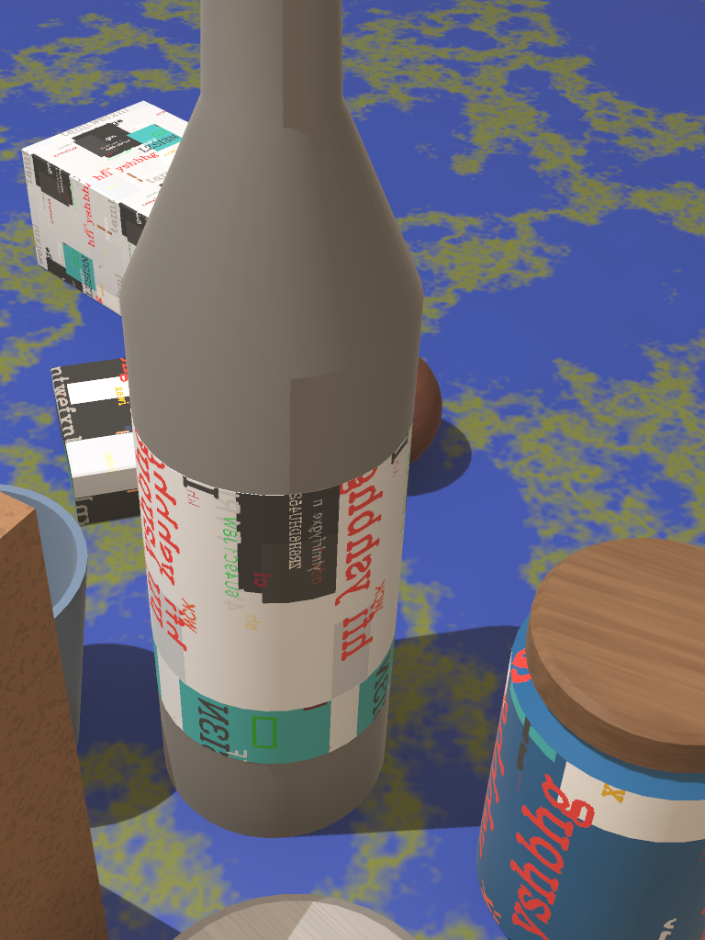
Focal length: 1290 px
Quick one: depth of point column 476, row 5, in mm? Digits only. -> 954
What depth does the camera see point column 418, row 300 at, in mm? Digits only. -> 318
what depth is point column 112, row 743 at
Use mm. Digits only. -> 444
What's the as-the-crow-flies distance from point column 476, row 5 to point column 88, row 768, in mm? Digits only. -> 705
